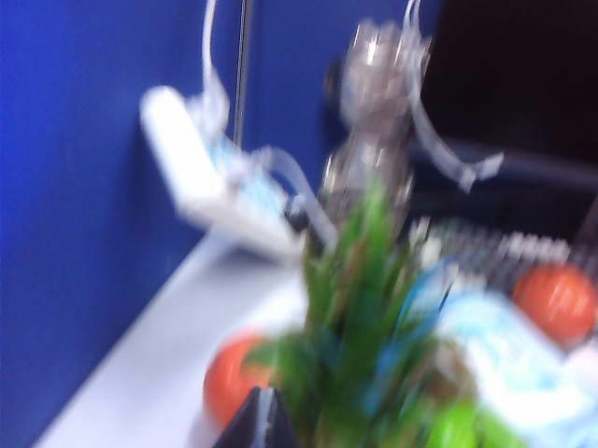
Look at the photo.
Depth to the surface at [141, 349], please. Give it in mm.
383mm.

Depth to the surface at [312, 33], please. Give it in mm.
590mm.

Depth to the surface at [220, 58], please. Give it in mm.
522mm.

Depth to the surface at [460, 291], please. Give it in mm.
453mm.

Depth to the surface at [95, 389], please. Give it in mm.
339mm.

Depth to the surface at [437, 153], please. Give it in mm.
468mm.

